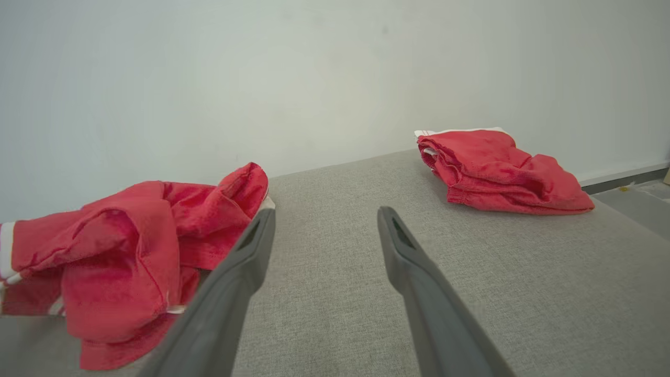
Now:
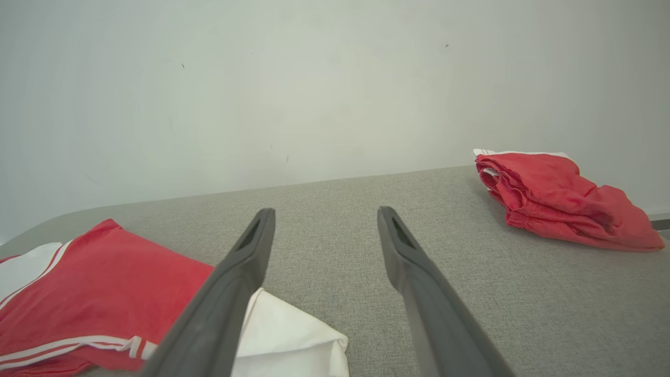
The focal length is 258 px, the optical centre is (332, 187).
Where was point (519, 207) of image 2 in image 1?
[456, 183]
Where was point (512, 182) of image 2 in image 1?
[447, 159]
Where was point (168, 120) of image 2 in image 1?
[98, 127]
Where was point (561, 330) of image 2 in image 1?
[500, 300]
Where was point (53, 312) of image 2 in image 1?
out of view
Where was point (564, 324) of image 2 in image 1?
[503, 294]
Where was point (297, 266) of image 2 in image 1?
hidden
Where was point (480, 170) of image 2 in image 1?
[421, 151]
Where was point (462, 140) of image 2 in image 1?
[411, 124]
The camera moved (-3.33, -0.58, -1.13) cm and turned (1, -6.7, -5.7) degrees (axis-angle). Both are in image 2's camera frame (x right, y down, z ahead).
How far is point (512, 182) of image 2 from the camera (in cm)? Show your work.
Same point in image 1: (447, 159)
Lens distortion: small
Without the rotation = (447, 159) rotated by (-1, 6.7, 5.7) degrees = (487, 176)
Disparity in x = 487 - 512 = -25 px
Pixels from centre = 487 - 332 = 155 px
Depth = (focal length * move right - pixels from centre * move ahead) / disparity = (258 * (-3.33) - 155 * (-1.13)) / (-25) = (-859.14 - (-175.15)) / (-25) = -683.99 / (-25) = 27.4 cm
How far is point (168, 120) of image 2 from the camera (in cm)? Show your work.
Same point in image 1: (98, 127)
Lens distortion: too large to triangulate
Depth ~ 61.1 cm
